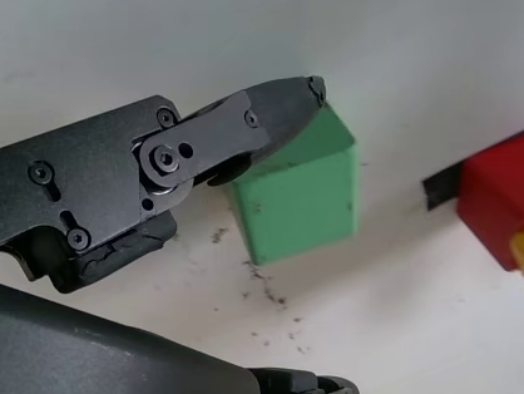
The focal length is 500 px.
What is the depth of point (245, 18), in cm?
17.5
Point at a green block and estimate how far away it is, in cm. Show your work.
Position in the image: (296, 201)
Edge pixels: (236, 206), (357, 166)
Apparent span = √((357 - 236)² + (206 - 166)²) = 127 px
True span ≈ 4.5 cm
Depth = focal length × true span / apparent span = 500 × 4.5 / 127 = 17.7 cm
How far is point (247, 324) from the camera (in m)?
0.319
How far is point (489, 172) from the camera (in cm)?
24.5
